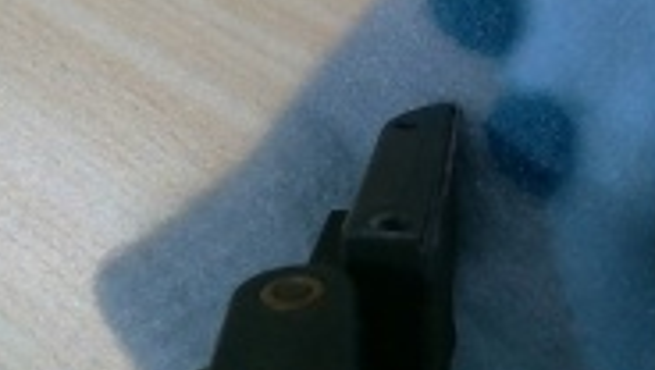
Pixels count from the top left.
In the depth comparison of the spot at <574, 80> and the spot at <428, 357>, the closer one is the spot at <428, 357>.
In camera coordinates, the spot at <122, 307> has a depth of 12 cm.
The spot at <97, 83> appears at a camera distance of 12 cm.
